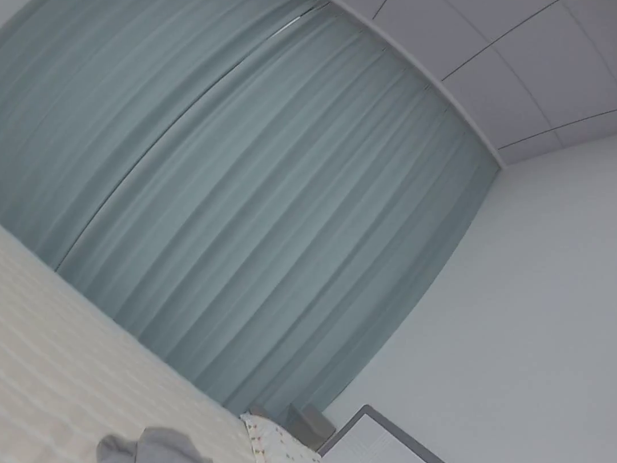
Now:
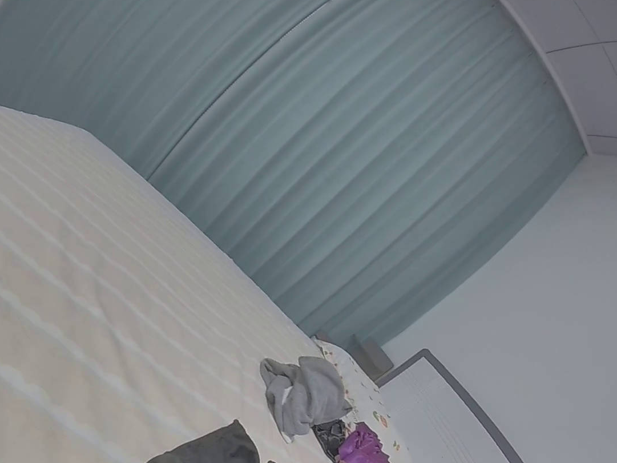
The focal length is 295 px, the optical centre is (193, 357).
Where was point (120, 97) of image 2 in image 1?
[34, 189]
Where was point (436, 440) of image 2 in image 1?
out of view
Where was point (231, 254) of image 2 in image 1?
[145, 335]
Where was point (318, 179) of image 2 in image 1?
[224, 249]
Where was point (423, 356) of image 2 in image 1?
[365, 413]
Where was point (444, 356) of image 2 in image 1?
[386, 409]
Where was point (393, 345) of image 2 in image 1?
[334, 408]
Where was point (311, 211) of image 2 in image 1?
[222, 282]
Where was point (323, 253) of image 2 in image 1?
[241, 323]
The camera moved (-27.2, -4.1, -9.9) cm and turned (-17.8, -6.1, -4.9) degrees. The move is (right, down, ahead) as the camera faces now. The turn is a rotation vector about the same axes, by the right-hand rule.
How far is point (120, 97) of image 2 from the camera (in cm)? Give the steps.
In image 1: (34, 189)
Lens distortion: too large to triangulate
Depth ≈ 122.2 cm
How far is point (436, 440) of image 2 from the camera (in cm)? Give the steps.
In image 1: out of view, so can't triangulate
Depth ≈ 99.7 cm
